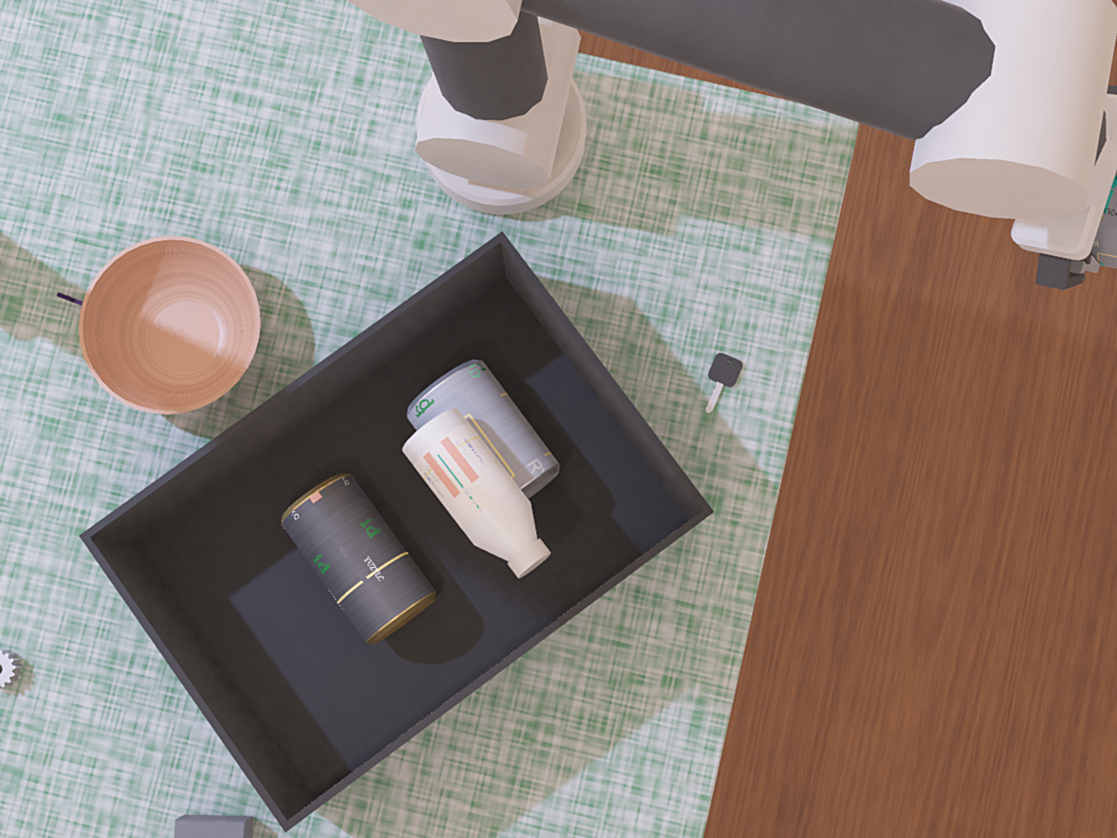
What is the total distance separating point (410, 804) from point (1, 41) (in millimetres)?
720

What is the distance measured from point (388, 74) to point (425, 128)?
0.534ft

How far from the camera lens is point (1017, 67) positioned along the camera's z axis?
32.84 inches

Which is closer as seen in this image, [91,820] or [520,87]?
[520,87]

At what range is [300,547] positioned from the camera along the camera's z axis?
3.695ft

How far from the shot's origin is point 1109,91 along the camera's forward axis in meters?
1.036

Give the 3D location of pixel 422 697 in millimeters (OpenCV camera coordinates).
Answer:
(-108, 221, 1157)

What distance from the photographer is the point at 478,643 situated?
116.3cm

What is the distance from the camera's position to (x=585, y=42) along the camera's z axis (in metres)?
2.212

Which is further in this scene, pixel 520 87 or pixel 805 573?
pixel 805 573

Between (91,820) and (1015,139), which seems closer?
(1015,139)

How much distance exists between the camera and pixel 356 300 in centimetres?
120.3

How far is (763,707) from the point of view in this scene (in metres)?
2.082

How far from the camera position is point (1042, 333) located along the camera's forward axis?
2153 millimetres

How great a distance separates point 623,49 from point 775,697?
3.238 feet

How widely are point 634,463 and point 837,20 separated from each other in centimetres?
45.1

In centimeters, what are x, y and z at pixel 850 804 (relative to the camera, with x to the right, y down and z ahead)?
(41.2, 54.4, 206.5)
